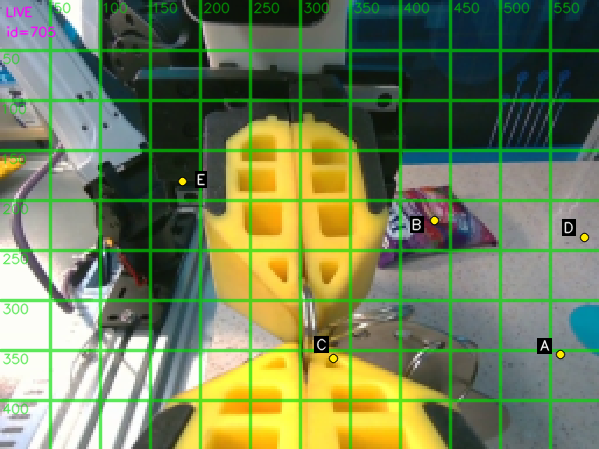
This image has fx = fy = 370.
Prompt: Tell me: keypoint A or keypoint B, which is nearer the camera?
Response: keypoint A

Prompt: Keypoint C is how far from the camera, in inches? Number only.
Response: 3.2

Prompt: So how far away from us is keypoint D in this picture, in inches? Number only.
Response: 19.5

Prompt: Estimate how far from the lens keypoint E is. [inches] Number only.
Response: 5.9

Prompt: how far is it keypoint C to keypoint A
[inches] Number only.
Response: 15.2

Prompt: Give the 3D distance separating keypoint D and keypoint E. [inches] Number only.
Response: 22.0

